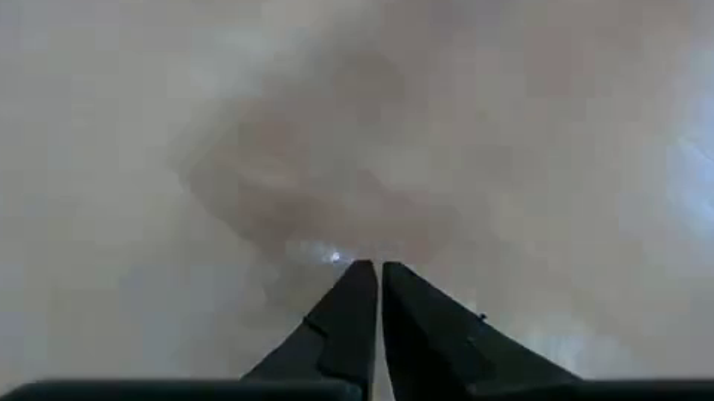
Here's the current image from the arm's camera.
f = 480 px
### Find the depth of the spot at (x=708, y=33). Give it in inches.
The depth is 5 inches.

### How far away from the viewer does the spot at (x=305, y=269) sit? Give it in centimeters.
It's 12 centimeters away.

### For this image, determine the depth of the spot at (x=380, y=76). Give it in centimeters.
Approximately 13 centimeters.

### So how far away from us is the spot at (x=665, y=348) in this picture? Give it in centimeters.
It's roughly 13 centimeters from the lens.

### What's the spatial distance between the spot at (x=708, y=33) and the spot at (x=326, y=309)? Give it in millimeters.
Roughly 133 millimeters.

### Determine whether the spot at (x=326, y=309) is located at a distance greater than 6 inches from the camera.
no

